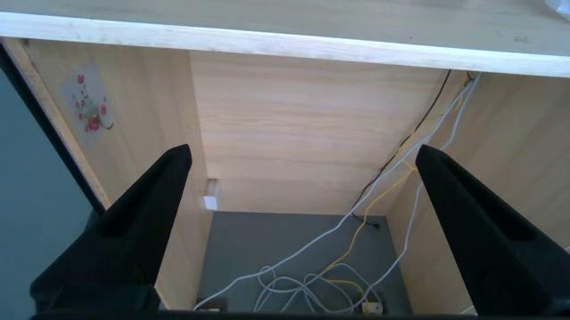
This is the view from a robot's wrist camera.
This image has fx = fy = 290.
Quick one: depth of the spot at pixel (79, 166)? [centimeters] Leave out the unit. 34.4
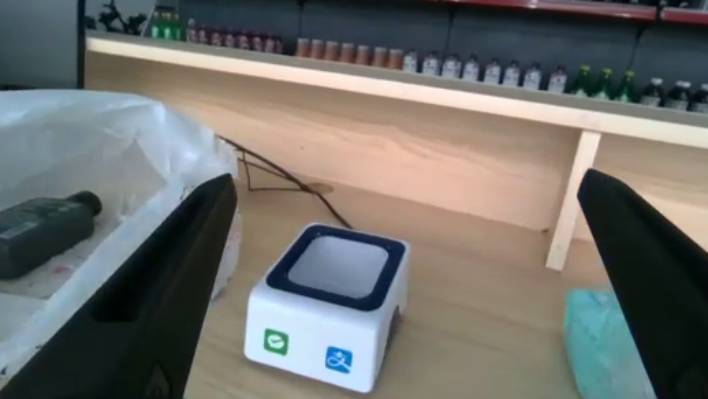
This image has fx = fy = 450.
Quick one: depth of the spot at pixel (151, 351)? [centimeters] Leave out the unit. 7.7
